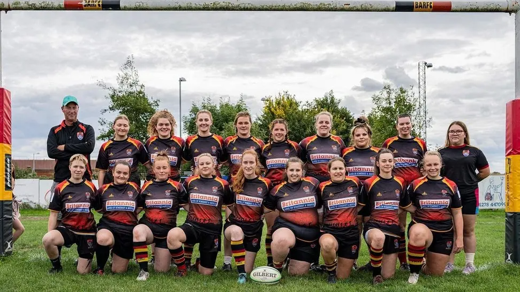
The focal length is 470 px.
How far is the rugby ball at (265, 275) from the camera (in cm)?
516.8
